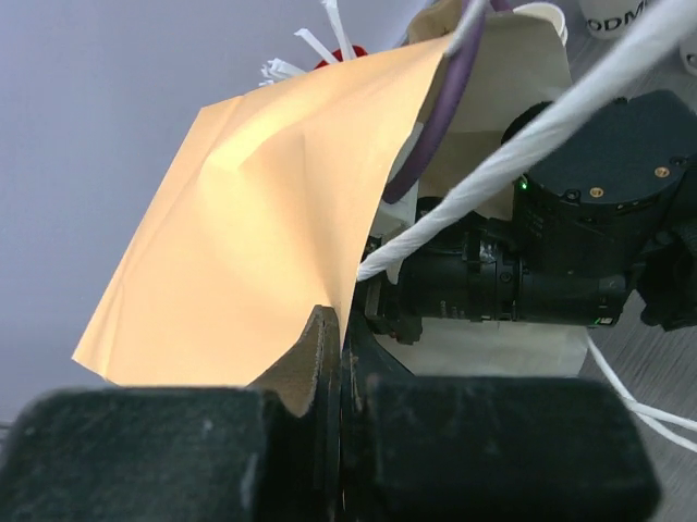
- distance camera the spot at pixel (x=316, y=203)
(A) 112.8 cm
(B) 16.0 cm
(C) 58.9 cm
(D) 30.7 cm
- B
- Of the two, the spot at pixel (x=36, y=210) and the spot at pixel (x=640, y=268), which one is farther back?
(A) the spot at pixel (x=36, y=210)
(B) the spot at pixel (x=640, y=268)
- A
- Which is the closer of the two, the spot at pixel (x=198, y=41) or the spot at pixel (x=607, y=140)?
(A) the spot at pixel (x=607, y=140)
(B) the spot at pixel (x=198, y=41)
- A
- Using depth, how far is the spot at pixel (x=198, y=41) from the spot at pixel (x=36, y=210)?
(A) 16.7 cm
(B) 32.6 cm
(C) 63.7 cm
- B
- The spot at pixel (x=199, y=280) is how far from the spot at pixel (x=316, y=203)?
(A) 0.9 cm
(B) 1.9 cm
(C) 8.7 cm
(D) 4.1 cm
- C
- What's the depth to the spot at pixel (x=199, y=280)?
(A) 21.3 cm
(B) 15.2 cm
- A
